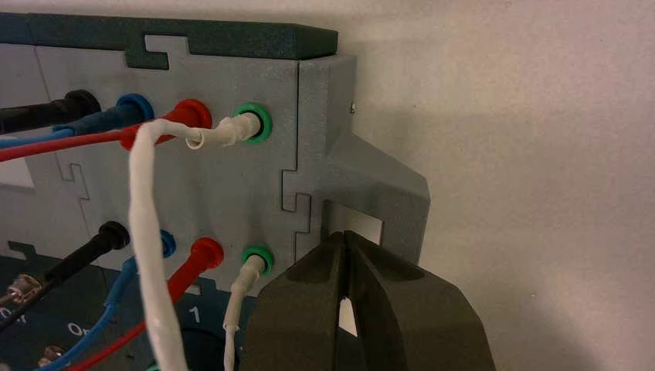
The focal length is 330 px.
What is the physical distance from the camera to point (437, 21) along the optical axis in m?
0.131

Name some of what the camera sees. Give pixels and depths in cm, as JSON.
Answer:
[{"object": "grey handle", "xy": [371, 185], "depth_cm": 11.1}]

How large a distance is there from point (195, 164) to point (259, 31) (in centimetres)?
5.3

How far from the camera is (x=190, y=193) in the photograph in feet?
0.422

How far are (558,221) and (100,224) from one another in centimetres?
20.9

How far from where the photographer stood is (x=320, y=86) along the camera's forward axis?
0.333 ft

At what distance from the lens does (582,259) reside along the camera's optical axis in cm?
15.5

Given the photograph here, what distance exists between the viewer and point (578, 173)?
0.142 m

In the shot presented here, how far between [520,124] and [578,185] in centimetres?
3.9

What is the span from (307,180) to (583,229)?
132 mm

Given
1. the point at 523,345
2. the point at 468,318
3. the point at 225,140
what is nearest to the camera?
the point at 468,318

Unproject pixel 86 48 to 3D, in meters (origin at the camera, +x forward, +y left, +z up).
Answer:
(0.114, 0.082, 0.049)

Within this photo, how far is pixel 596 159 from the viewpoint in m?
0.138

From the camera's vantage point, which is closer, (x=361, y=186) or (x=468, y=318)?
(x=468, y=318)

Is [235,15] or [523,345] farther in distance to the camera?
[523,345]

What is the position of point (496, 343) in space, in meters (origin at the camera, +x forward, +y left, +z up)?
(0.182, -0.097, -0.088)

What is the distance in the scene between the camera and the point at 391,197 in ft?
0.364

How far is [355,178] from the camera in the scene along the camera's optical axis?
0.365ft
